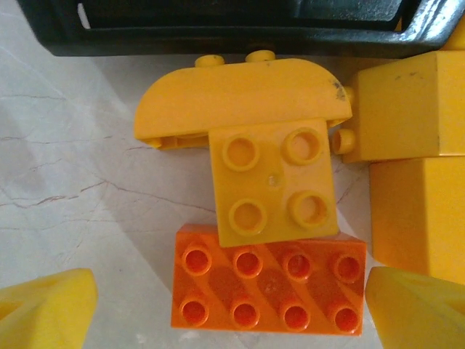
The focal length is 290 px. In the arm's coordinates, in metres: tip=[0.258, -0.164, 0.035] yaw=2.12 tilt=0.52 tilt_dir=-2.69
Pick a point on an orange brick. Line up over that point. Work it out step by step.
Orange brick: at (269, 281)
Going straight down, the gripper lands at: (230, 283)
Offset right in the image: about 0.012 m
Offset up in the image: about 0.001 m
Image right, in the arm's axes = (cos(yaw), sin(yaw)) = (cos(2.12), sin(2.12)) = (-0.522, 0.853)
Image up, in the arm's axes = (-sin(yaw), cos(yaw)) = (-0.853, -0.522)
Move = offset right * image right + offset up * image up = 0.012 * (-0.522, 0.853) + 0.001 * (-0.853, -0.522) = (-0.007, 0.010) m
Target = tip + move = (0.258, -0.164) + (-0.007, 0.010) = (0.251, -0.154) m
Length of the move = sqrt((-0.007)^2 + 0.010^2) = 0.012 m
Lined up to begin with (within 0.02 m)? 0.012 < 0.02, so yes
